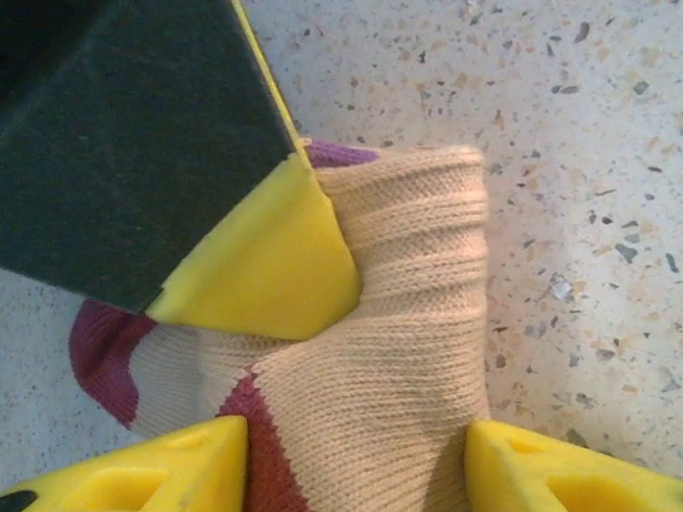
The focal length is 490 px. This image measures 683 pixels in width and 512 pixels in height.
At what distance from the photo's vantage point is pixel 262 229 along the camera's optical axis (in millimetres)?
78

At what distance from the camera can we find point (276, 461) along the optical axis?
3.25 inches

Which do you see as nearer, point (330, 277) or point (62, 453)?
point (330, 277)

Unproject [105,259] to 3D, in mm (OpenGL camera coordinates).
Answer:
(-34, -1, -70)

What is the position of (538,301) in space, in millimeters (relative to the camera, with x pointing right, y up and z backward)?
(41, -9, -100)

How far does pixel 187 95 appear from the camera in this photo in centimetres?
6.2

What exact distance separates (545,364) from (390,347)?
3.9 centimetres

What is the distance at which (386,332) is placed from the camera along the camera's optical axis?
8.0 centimetres

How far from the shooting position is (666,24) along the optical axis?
90mm

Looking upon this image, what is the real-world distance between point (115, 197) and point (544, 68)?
88mm

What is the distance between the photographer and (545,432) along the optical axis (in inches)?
3.80

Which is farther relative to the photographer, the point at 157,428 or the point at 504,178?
the point at 157,428

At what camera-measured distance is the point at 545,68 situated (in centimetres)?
10.2

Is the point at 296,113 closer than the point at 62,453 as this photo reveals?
Yes

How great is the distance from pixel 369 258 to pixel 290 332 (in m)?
0.02

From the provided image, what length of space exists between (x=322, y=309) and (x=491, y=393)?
0.140 feet

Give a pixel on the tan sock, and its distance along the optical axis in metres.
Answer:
[387,343], 0.079 metres

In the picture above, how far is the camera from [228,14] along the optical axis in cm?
5.9
